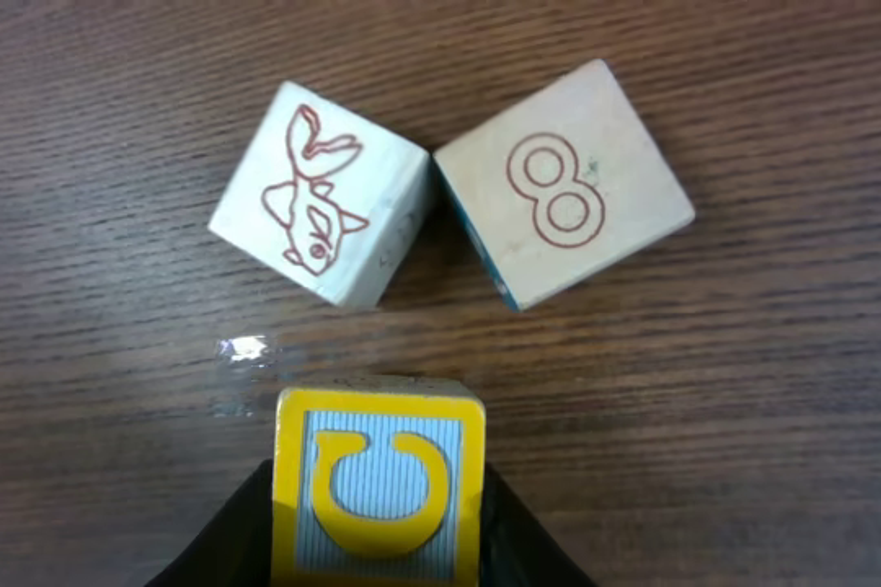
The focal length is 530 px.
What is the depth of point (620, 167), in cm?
8.1
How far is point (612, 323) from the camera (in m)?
0.108
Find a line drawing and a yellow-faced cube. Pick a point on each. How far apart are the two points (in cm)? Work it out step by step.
Line drawing: at (301, 204), depth ~ 9.1 cm
Yellow-faced cube: at (379, 434), depth ~ 7.3 cm
Difference across the image ~ 3.7 cm
Depth difference = 9.1 - 7.3 = 1.8 cm
Straight-line distance = sqrt(difference across the image**2 + depth difference**2) = sqrt(3.7**2 + 1.8**2) = 4.1 cm
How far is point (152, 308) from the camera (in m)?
0.129
